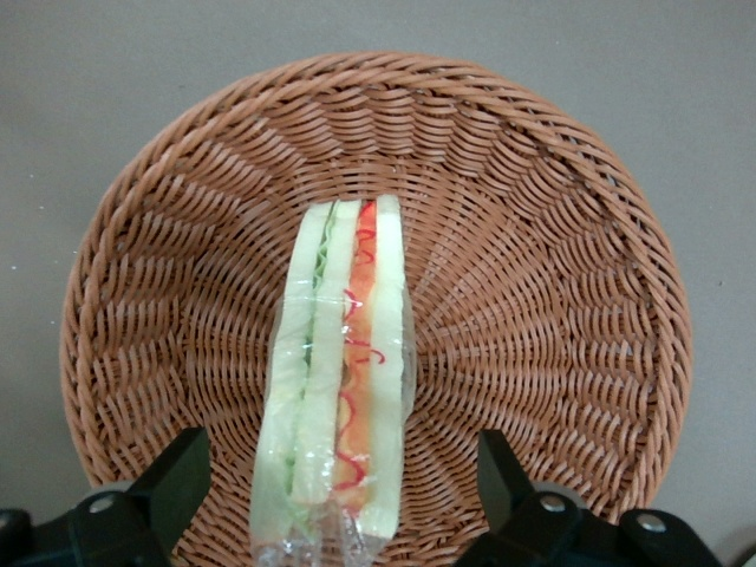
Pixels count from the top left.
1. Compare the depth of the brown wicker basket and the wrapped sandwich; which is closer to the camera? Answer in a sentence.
The wrapped sandwich is in front.
